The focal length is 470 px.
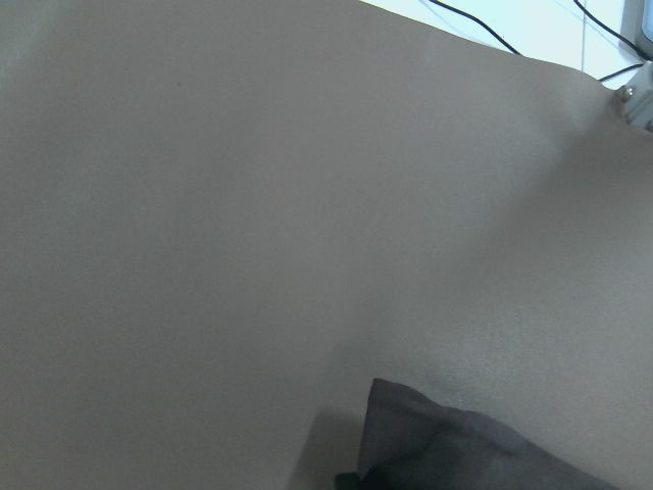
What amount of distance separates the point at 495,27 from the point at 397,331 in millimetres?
410

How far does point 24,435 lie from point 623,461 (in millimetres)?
235

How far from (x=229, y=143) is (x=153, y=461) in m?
0.147

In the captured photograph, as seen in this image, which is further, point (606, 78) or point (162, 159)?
point (606, 78)

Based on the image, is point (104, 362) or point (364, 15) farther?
point (364, 15)

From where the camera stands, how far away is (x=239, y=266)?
21.0 centimetres

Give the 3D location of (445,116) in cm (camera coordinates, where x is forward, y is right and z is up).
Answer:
(27.1, 6.8, 7.5)

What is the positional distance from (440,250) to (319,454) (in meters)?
0.108

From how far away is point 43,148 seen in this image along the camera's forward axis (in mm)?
221

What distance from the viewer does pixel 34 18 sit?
0.836 ft

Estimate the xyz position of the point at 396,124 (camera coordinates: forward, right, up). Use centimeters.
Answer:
(26.3, 3.8, 6.8)

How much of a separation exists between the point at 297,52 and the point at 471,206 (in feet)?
0.438

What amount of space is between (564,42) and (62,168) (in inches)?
19.56

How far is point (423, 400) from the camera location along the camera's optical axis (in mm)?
194

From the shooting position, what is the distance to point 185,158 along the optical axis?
231mm

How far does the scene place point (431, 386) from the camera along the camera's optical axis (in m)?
0.199

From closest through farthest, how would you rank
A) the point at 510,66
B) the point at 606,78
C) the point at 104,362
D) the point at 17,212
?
the point at 104,362 < the point at 17,212 < the point at 510,66 < the point at 606,78

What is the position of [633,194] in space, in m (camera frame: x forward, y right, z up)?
(0.267, 0.172, 0.030)

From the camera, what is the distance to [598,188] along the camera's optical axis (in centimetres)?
26.4

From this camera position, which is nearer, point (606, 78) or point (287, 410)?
point (287, 410)

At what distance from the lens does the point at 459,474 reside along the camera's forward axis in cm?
17.9

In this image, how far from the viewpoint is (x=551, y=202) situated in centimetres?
25.5

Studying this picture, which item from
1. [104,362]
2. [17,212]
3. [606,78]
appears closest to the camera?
[104,362]
